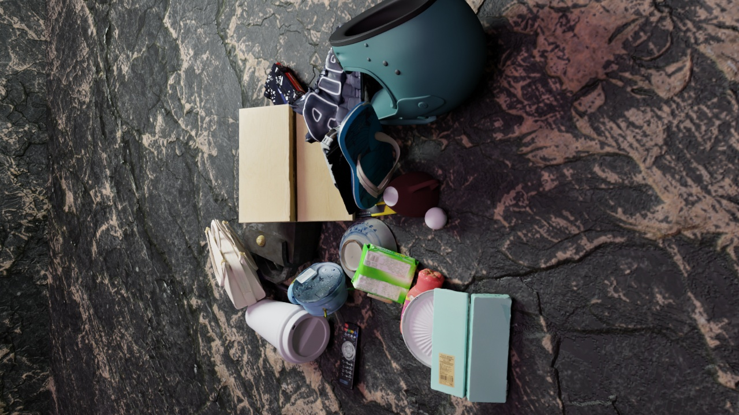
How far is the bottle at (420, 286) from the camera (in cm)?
98.8
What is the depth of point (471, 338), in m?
0.881
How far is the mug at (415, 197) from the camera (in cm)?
96.5
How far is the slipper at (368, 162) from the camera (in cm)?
93.2
